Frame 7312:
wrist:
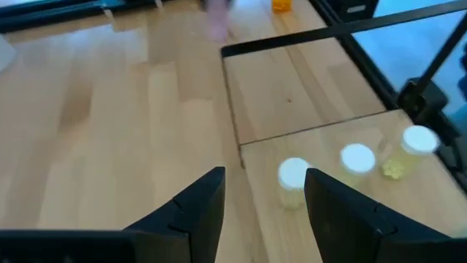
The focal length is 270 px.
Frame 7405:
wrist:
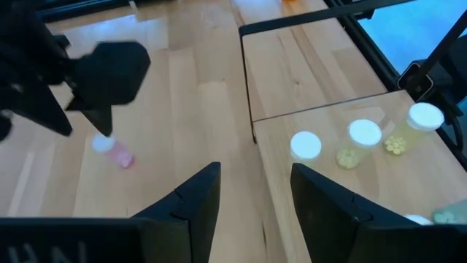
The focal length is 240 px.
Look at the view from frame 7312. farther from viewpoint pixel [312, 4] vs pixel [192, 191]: pixel [312, 4]
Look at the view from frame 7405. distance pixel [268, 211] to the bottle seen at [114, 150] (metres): 0.208
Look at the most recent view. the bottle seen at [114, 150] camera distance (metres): 0.298
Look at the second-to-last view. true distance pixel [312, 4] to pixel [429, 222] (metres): 0.460
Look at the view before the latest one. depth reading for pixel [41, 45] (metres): 0.543
